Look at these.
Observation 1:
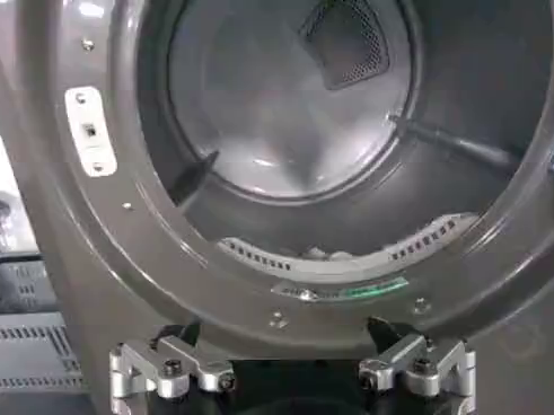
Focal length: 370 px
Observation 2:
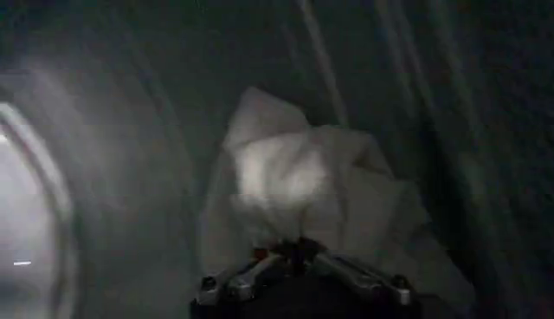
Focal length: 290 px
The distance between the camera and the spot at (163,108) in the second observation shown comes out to 233 millimetres.
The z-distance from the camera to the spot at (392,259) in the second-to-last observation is 63 millimetres.
